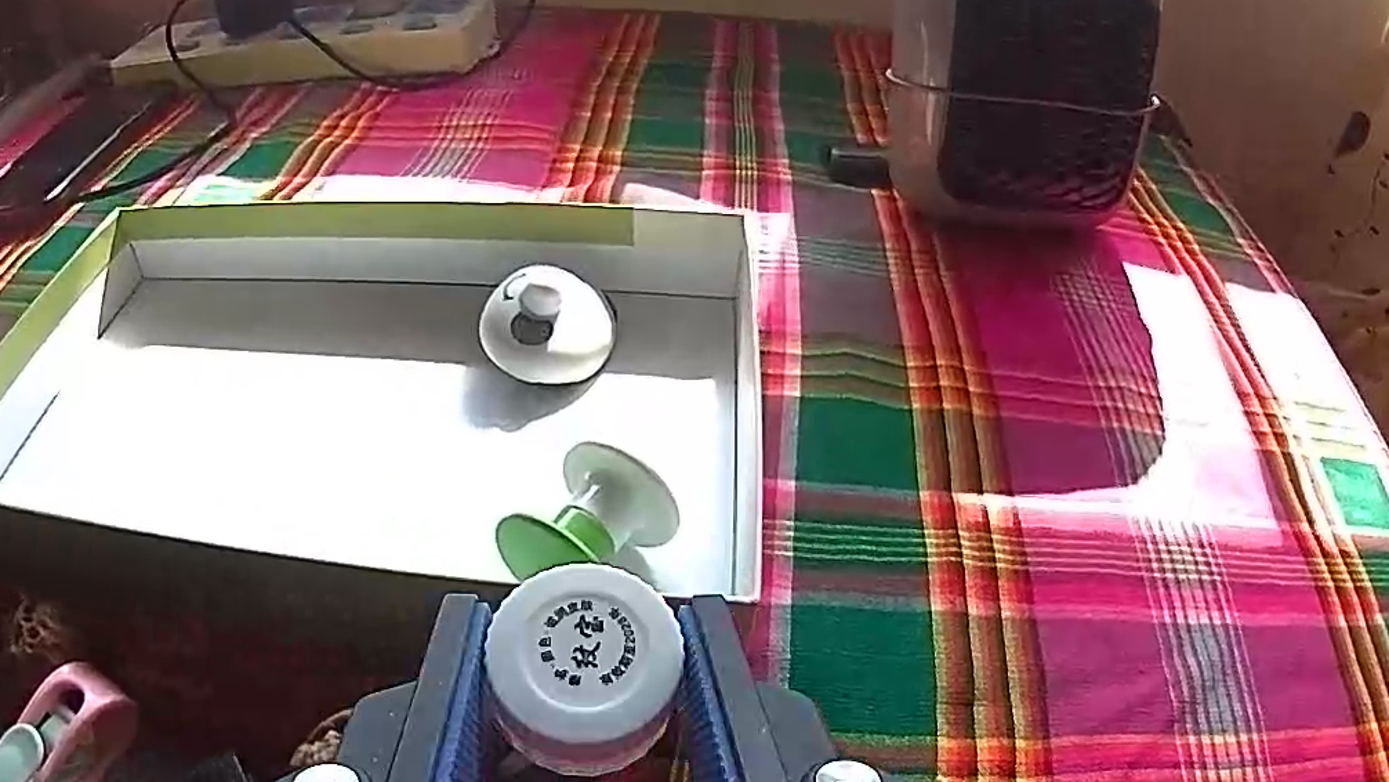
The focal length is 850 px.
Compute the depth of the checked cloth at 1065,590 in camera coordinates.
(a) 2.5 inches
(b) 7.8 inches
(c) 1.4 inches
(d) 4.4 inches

b

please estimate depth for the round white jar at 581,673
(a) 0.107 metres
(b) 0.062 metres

a

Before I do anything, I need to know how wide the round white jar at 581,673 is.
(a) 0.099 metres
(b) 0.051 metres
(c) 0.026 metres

c

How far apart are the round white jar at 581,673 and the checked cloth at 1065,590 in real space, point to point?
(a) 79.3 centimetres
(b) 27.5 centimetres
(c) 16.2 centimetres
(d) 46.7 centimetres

c

